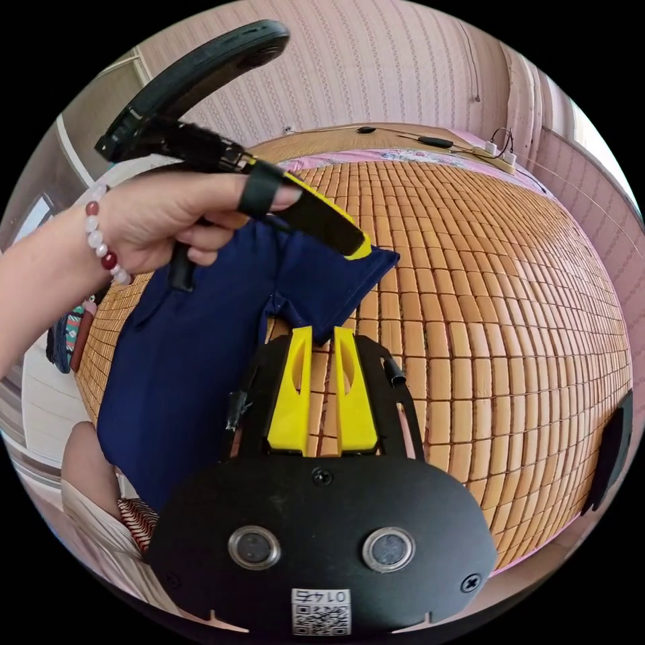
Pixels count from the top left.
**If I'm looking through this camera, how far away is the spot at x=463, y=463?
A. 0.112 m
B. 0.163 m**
A

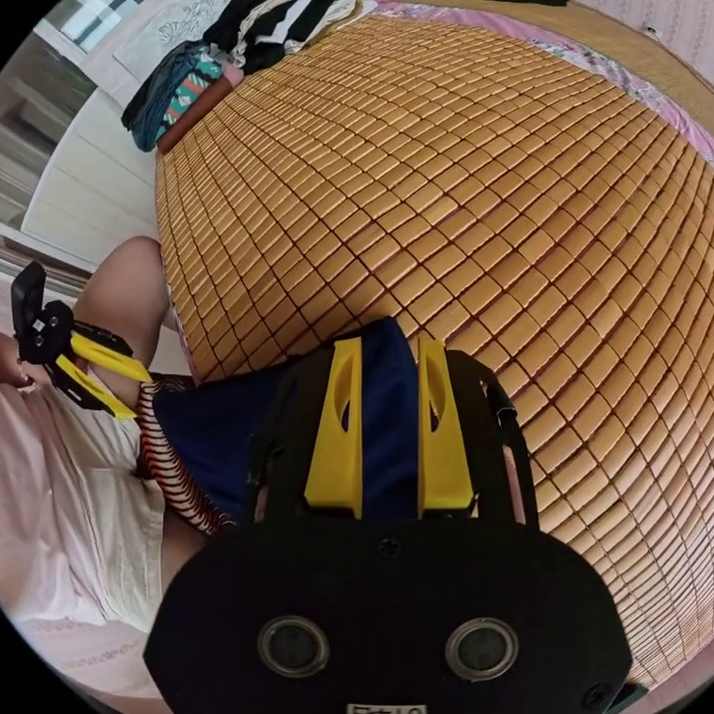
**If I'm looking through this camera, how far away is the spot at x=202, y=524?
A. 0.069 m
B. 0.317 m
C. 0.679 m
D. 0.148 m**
B

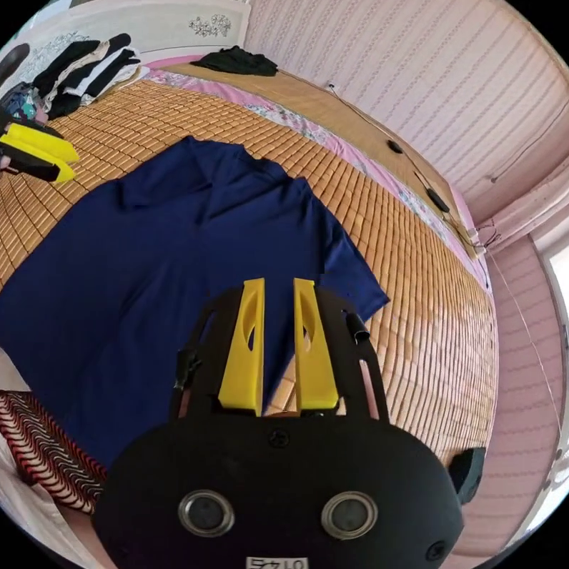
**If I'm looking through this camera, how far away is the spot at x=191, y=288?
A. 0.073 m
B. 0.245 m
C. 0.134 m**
B

